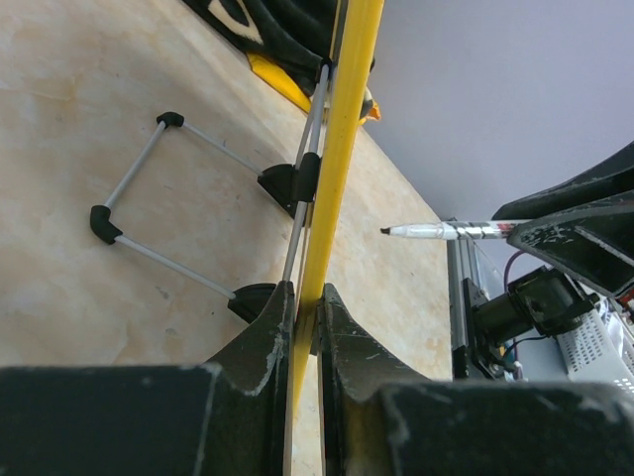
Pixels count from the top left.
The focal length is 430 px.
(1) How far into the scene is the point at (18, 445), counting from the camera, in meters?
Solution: 0.030
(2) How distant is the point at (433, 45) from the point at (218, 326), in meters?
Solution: 0.684
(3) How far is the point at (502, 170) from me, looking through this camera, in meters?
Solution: 0.840
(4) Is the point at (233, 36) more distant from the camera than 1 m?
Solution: No
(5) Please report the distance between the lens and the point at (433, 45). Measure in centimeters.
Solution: 76.3
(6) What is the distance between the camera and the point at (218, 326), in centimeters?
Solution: 28.1
